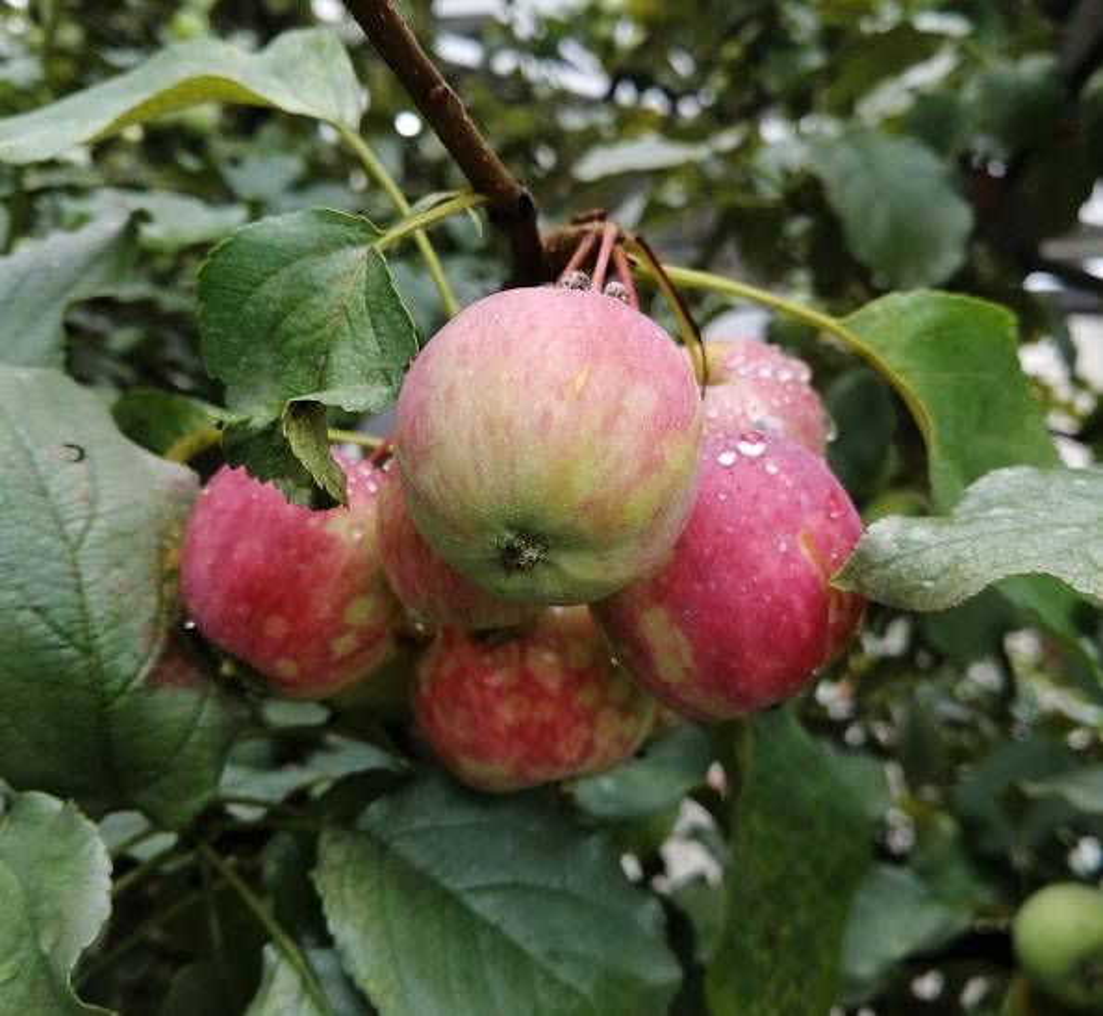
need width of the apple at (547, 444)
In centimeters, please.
~5.1 cm
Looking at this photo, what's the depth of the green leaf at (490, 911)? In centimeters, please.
~36.2 cm
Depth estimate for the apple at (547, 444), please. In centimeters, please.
~29.7 cm
